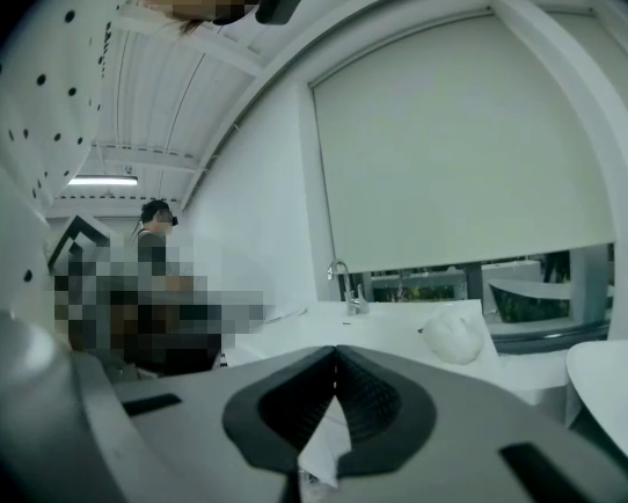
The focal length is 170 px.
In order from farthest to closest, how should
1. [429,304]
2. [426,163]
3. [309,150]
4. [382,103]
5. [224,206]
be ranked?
[224,206] > [309,150] > [382,103] > [426,163] > [429,304]

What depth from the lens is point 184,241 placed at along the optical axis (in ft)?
10.559

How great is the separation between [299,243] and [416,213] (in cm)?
63.4

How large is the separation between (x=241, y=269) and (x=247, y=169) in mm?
863

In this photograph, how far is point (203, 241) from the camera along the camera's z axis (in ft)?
7.646

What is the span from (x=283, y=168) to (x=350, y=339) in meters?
1.052

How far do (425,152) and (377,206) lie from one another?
362mm

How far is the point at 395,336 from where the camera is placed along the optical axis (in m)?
0.471

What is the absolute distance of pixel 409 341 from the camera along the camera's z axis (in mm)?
420

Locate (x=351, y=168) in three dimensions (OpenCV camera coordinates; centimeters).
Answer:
(20.8, -48.2, 94.6)

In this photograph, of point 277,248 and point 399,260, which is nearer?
point 399,260

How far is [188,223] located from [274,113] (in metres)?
2.955

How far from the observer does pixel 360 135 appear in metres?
0.892

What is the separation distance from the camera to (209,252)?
2.153 m

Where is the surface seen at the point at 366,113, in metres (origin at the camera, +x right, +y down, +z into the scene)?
(0.287, -0.827, 0.858)

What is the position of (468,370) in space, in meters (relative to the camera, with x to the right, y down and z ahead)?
(0.295, 0.234, 0.220)

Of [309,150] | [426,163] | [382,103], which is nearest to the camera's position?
[426,163]

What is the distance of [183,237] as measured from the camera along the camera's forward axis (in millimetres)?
3220

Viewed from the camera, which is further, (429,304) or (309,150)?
(309,150)

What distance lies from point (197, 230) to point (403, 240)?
2.926 meters

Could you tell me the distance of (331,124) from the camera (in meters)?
1.030

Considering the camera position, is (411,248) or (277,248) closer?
(411,248)

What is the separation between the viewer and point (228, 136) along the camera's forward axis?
1802 mm
